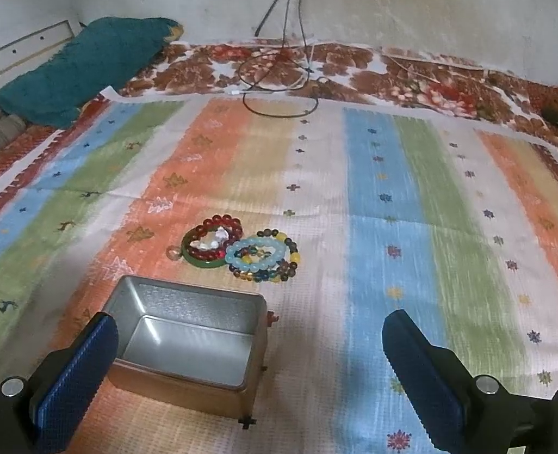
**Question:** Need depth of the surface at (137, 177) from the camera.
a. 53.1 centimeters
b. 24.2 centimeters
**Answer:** a.

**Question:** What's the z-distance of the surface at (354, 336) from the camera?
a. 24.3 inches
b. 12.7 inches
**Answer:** b.

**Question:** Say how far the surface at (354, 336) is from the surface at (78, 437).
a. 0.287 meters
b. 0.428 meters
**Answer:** a.

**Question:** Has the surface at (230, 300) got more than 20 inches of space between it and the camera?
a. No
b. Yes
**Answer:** a.

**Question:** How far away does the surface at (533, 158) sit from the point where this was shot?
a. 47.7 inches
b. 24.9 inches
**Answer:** b.

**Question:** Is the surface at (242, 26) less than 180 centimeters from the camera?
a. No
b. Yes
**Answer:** b.

